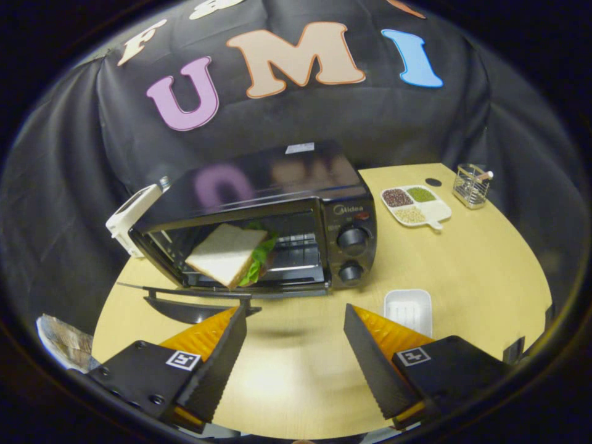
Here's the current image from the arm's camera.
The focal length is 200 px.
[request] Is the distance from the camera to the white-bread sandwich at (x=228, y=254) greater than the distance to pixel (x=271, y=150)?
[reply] no
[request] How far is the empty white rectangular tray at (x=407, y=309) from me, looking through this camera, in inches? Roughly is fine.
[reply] about 10 in
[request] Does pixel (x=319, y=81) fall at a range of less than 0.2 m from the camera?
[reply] no
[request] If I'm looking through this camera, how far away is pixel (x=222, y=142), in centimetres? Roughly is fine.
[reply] about 65 cm
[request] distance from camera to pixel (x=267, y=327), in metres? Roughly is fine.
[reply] about 0.27 m
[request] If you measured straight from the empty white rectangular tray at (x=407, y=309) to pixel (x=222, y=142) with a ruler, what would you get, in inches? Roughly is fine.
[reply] about 30 in
